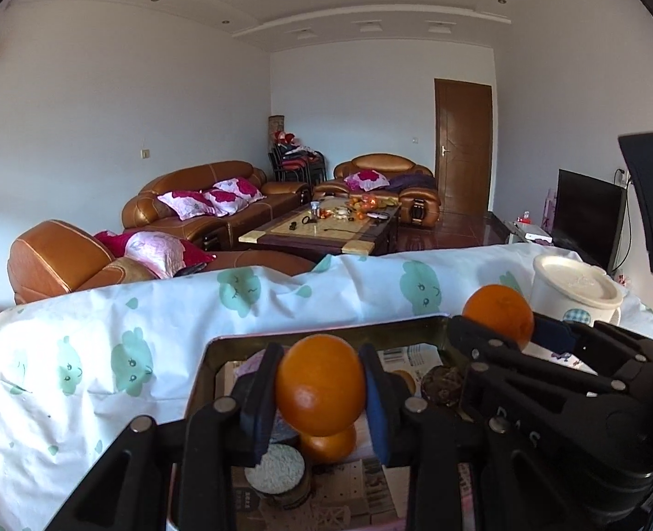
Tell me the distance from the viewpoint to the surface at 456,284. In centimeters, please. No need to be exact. about 27 cm
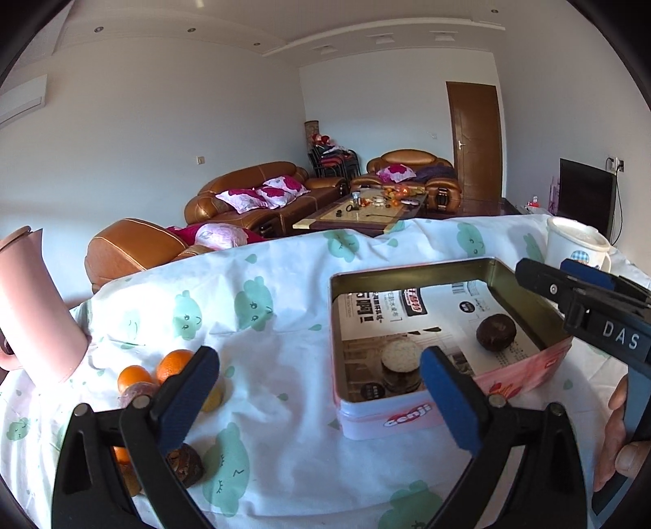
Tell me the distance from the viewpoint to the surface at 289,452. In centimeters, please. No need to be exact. about 14 cm
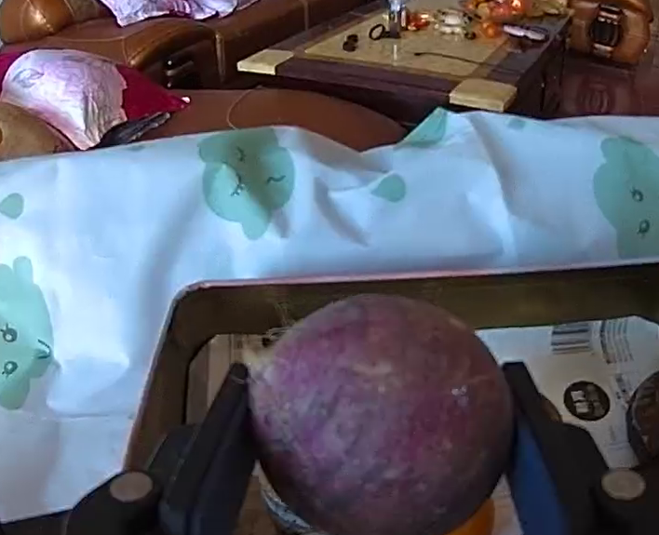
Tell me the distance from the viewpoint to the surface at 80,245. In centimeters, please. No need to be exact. about 22 cm
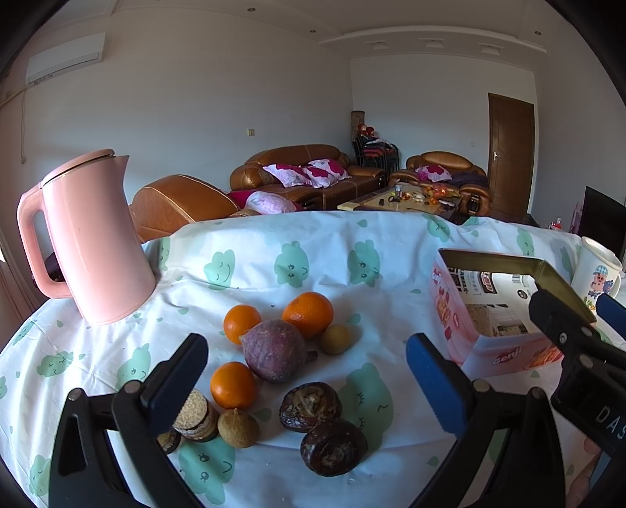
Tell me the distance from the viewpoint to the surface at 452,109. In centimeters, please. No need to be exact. about 284 cm
